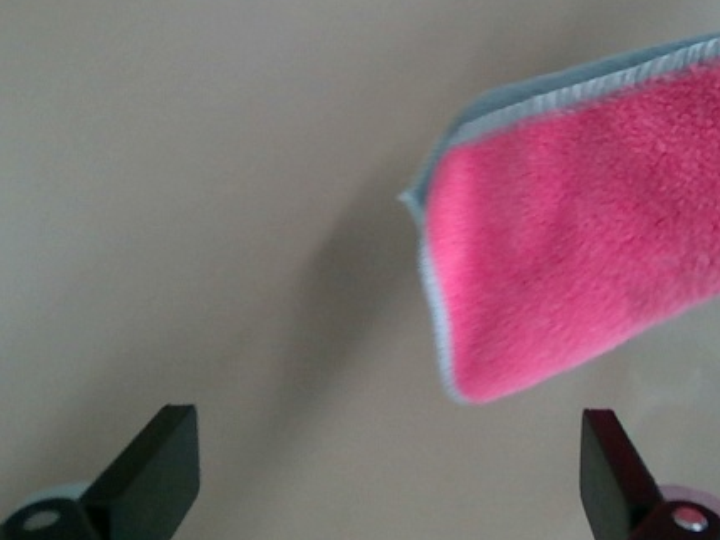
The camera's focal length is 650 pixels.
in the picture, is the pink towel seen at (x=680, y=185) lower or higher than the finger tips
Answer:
Higher
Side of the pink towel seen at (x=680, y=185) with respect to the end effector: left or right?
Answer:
Right
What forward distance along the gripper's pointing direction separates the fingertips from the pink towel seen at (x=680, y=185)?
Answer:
14.5 centimetres
